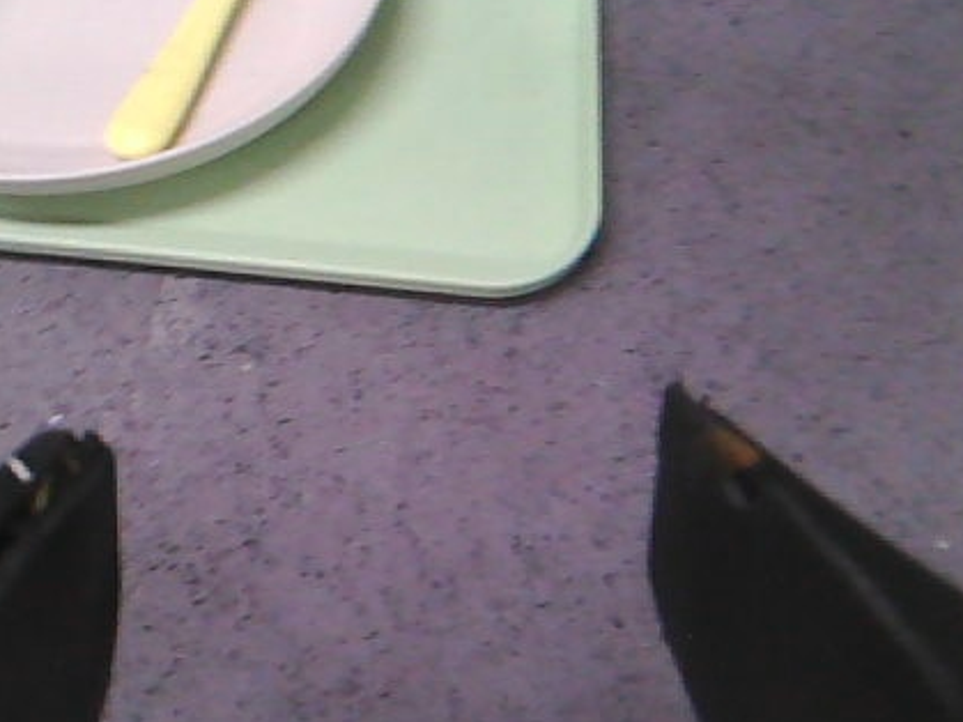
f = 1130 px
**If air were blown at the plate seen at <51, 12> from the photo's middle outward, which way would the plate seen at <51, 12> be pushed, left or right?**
Left.

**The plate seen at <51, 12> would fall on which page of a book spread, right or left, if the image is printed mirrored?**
Right.

